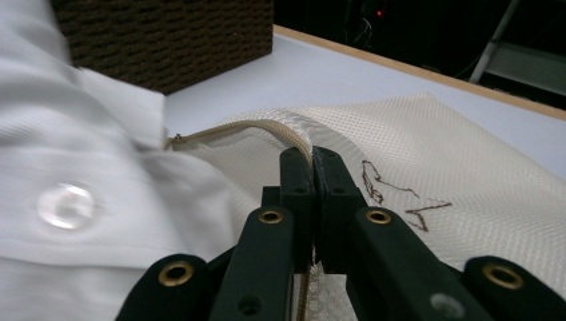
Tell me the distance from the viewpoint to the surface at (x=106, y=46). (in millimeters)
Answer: 276 mm, roughly.
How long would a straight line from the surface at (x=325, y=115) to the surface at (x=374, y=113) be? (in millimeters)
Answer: I get 55 mm.
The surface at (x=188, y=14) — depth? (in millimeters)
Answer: Depth: 323 mm.
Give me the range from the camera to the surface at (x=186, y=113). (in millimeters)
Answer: The surface at (x=186, y=113) sits about 325 mm away.
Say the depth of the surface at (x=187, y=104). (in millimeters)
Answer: About 338 mm.
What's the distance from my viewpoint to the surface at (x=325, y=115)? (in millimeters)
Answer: 308 mm from the camera.
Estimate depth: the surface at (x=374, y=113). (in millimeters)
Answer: About 314 mm from the camera.
